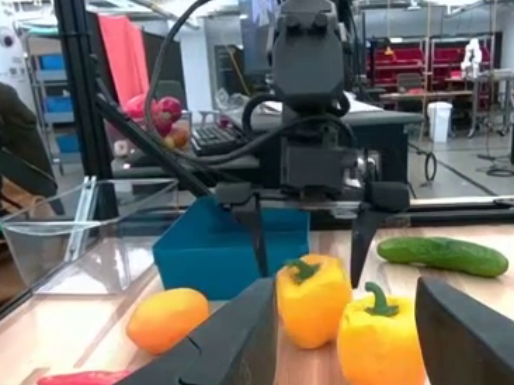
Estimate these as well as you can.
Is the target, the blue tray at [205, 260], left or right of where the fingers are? left
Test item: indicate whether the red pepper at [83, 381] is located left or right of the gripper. left
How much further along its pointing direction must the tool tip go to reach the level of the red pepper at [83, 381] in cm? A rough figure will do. 20 cm
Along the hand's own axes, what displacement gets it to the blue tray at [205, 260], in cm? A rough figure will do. left by 12 cm, down by 17 cm, forward by 38 cm
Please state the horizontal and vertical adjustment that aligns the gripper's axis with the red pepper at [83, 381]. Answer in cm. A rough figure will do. left by 19 cm, down by 20 cm
